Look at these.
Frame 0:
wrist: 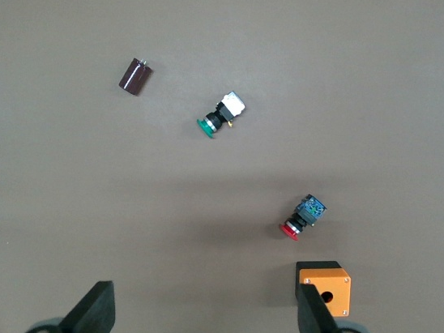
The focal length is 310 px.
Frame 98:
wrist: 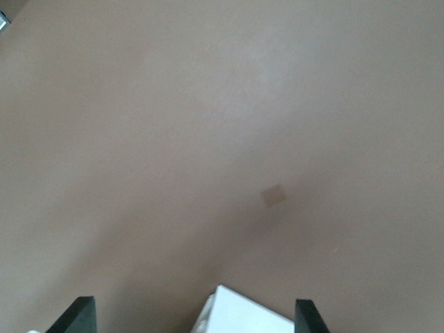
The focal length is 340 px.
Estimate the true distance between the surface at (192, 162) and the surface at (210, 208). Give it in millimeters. 70 mm
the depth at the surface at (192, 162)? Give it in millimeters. 470 mm
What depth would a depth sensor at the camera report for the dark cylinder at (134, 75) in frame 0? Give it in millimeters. 501 mm
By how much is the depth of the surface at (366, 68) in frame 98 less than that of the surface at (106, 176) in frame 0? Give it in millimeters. 112 mm
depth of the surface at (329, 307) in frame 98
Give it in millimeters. 478 mm
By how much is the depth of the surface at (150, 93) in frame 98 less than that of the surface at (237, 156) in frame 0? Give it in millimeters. 74 mm
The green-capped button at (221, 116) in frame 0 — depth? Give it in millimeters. 506 mm
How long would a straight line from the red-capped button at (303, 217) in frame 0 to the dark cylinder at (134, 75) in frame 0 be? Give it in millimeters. 359 mm
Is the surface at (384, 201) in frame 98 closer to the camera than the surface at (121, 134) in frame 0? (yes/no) yes
